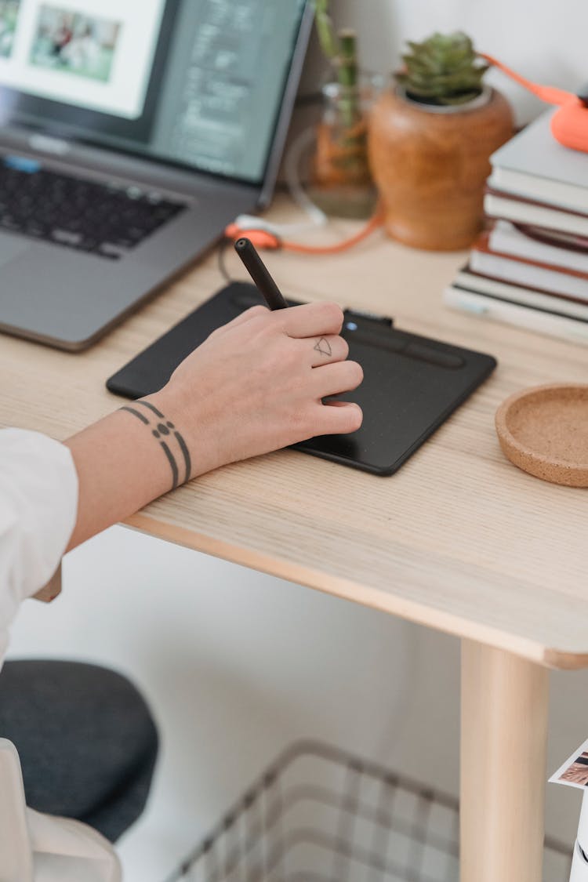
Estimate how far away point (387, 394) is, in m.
1.406
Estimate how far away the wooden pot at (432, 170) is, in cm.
154.9
